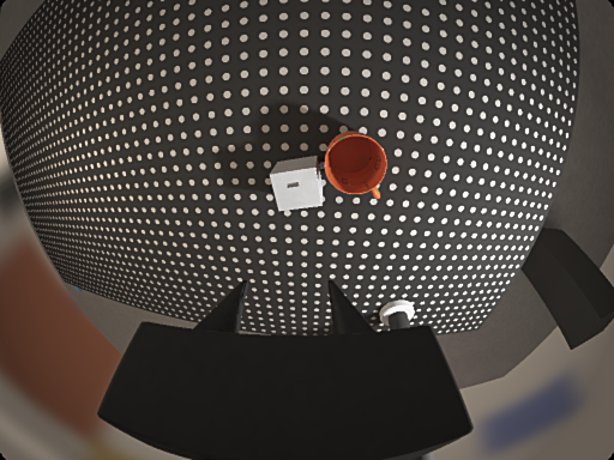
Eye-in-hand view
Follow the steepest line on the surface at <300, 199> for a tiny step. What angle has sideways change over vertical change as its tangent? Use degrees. 90
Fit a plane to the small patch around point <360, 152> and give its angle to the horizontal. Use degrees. 0
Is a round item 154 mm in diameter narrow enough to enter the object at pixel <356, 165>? No
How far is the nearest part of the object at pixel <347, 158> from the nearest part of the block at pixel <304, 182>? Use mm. 13
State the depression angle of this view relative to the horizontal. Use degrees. 57
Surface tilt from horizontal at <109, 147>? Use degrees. 0
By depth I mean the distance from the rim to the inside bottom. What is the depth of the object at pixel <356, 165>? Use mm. 68
